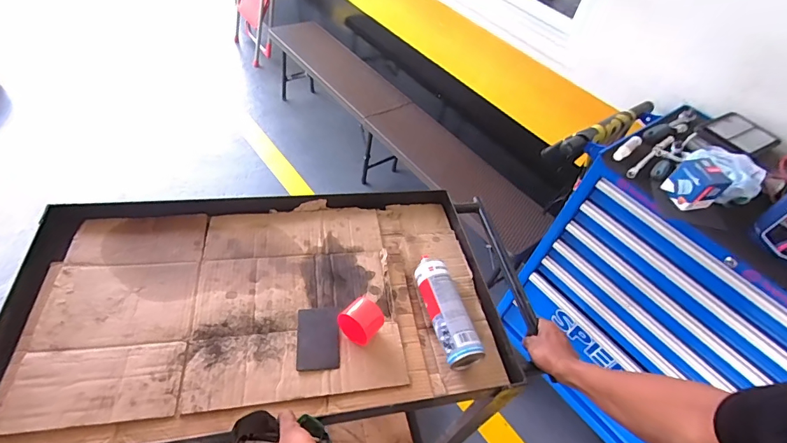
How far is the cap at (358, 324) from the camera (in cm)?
70.6
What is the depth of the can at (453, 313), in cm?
75.1
